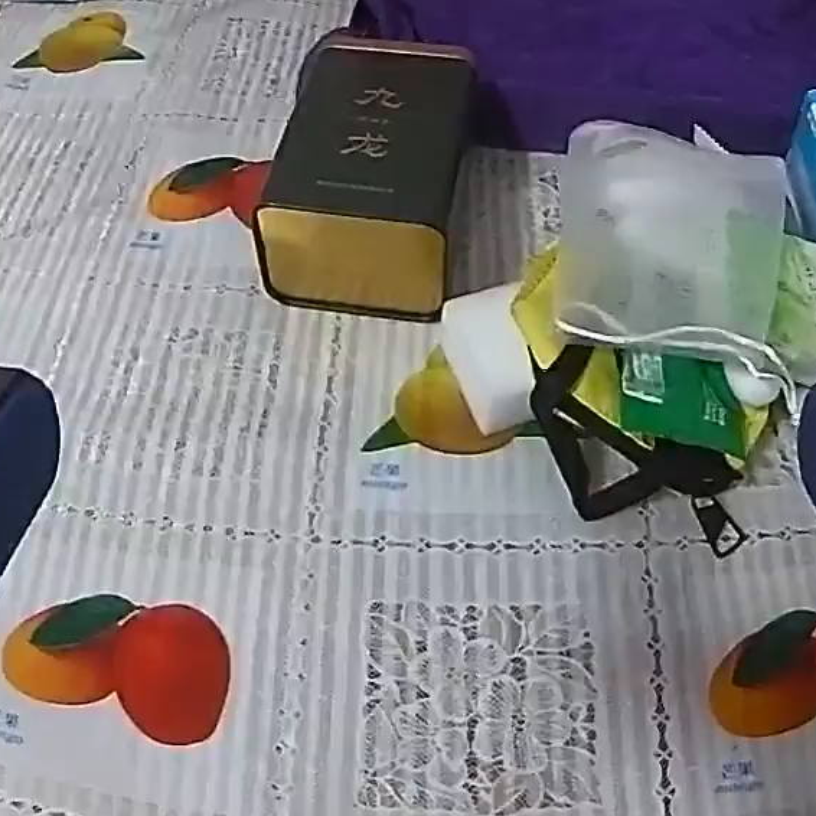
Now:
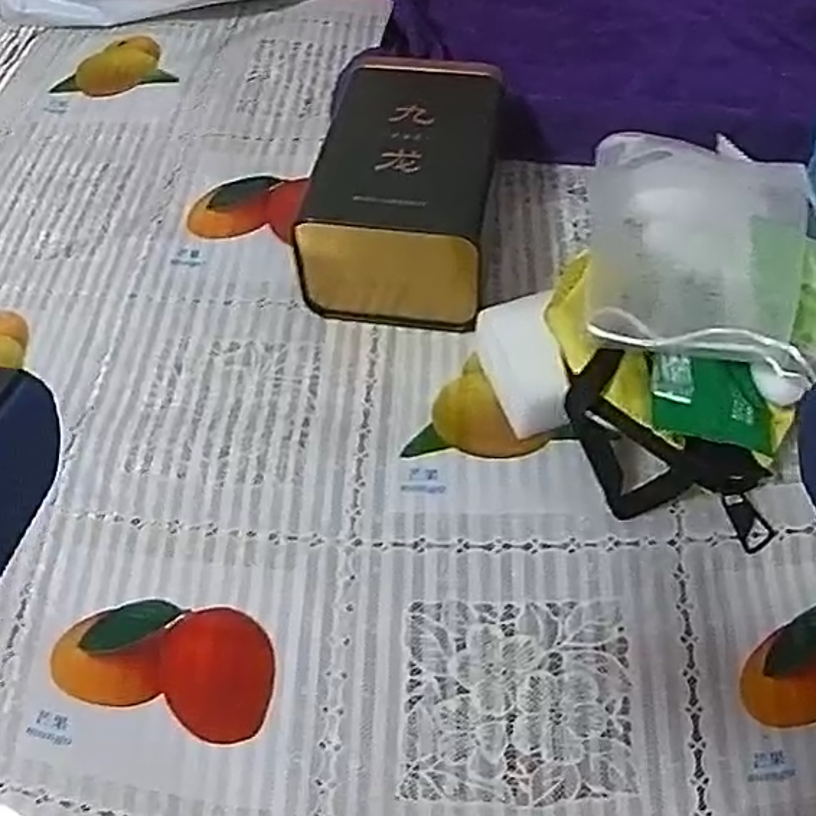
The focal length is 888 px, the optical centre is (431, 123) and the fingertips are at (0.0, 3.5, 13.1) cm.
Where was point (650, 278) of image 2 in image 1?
[622, 273]
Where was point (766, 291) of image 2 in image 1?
[741, 289]
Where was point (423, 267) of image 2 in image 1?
[388, 255]
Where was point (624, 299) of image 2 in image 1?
[595, 294]
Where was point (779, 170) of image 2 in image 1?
[756, 164]
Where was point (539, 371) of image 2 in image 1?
[506, 365]
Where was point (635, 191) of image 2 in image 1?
[608, 181]
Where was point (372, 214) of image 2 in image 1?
[337, 199]
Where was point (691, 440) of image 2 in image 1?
[661, 441]
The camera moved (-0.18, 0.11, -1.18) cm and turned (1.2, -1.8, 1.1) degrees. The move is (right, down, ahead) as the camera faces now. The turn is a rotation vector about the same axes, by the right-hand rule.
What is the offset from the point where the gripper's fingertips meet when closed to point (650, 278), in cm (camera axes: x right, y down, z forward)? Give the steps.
Match in image 1: (622, 273)
Lens distortion: too large to triangulate
Depth by eye ≈ 32.9 cm
Right of the camera ≈ 8.4 cm
Down from the camera ≈ 5.9 cm
From the fingertips = (right, down, depth) − fingertips = (8.4, 5.9, 32.9) − (0.0, 3.5, 13.1) = (8.4, 2.4, 19.8) cm
Would closing now pinch that exact spot? no
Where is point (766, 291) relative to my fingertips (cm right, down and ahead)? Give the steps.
Match in image 1: (741, 289)
Lens distortion: too large to triangulate
Depth by eye ≈ 31.3 cm
Right of the camera ≈ 12.6 cm
Down from the camera ≈ 6.3 cm
From the fingertips = (right, down, depth) − fingertips = (12.6, 6.3, 31.3) − (0.0, 3.5, 13.1) = (12.6, 2.8, 18.2) cm
Would closing now pinch that exact spot? no
